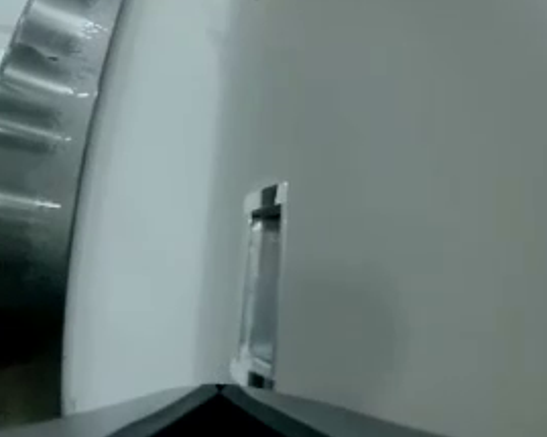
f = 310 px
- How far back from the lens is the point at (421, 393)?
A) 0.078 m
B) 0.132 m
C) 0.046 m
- A) 0.078 m
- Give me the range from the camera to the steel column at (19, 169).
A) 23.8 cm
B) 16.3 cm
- B) 16.3 cm
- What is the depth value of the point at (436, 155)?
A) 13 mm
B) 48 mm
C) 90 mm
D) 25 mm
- C) 90 mm
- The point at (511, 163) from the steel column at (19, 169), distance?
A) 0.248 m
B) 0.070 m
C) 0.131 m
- A) 0.248 m
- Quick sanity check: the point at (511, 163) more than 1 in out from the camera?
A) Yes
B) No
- A) Yes
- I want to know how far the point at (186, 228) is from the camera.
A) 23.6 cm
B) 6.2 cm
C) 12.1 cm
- A) 23.6 cm
